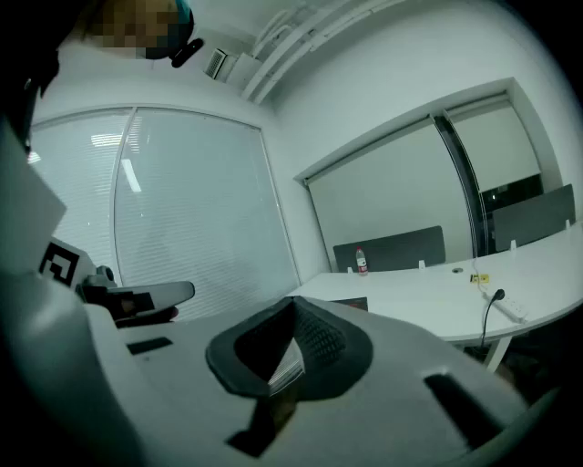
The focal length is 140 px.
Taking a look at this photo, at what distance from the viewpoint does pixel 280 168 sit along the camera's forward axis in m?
1.312

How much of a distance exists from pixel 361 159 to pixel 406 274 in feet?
3.090

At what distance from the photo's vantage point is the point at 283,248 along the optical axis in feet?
3.761

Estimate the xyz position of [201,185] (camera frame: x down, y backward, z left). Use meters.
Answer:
(-0.299, -0.815, 0.618)

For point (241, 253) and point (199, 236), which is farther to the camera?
point (241, 253)

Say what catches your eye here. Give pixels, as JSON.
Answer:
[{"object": "power strip", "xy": [507, 310]}, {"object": "desk", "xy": [455, 291]}]

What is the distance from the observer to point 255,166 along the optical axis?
115.1 cm

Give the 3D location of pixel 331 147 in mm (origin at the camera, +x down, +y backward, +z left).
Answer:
(-699, -1042, -332)

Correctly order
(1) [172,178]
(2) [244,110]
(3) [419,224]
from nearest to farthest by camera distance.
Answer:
1. (1) [172,178]
2. (3) [419,224]
3. (2) [244,110]

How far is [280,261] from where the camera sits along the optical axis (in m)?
1.091

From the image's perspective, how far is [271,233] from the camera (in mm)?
1105

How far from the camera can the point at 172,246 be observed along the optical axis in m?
0.634

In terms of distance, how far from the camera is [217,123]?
97.0 centimetres

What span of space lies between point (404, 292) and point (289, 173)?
1367 millimetres

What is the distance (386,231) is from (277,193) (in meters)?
0.982

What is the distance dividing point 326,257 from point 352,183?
31.43 inches

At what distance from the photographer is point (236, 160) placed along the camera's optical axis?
3.395ft

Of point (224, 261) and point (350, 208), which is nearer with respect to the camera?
point (224, 261)
